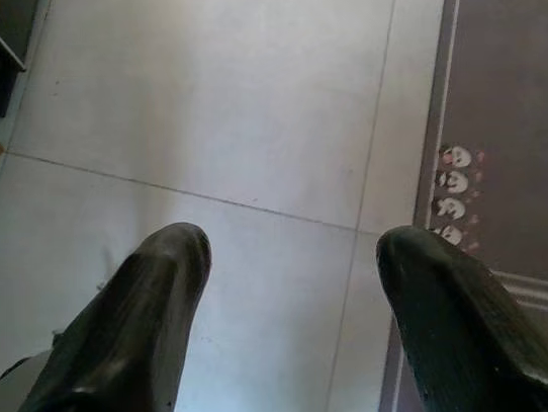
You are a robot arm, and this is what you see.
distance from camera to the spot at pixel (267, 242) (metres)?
0.695 m
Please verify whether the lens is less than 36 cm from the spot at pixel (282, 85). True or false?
False
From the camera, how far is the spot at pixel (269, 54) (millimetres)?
712 mm
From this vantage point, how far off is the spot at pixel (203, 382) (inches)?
25.5 in
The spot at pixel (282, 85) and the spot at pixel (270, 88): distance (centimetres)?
2.3 cm
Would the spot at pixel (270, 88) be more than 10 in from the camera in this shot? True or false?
True
